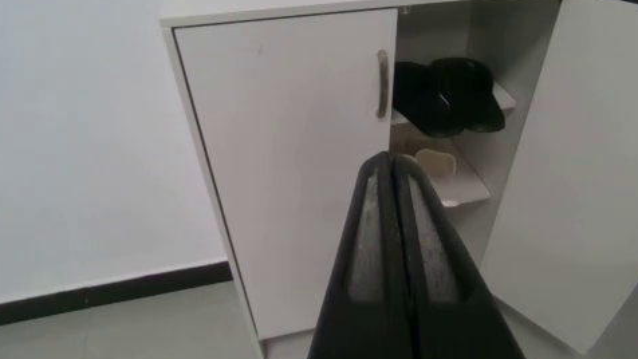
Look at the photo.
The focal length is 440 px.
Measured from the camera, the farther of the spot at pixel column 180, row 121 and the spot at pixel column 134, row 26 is the spot at pixel column 180, row 121.
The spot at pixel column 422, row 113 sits 0.580 m from the camera.
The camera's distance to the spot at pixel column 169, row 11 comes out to 0.406 m.
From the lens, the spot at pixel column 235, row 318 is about 0.933 m away.
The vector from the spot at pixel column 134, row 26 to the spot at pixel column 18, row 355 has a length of 0.705 m.
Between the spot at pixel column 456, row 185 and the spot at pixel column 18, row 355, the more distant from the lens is the spot at pixel column 18, row 355.
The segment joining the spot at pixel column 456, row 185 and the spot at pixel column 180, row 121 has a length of 0.476 m.
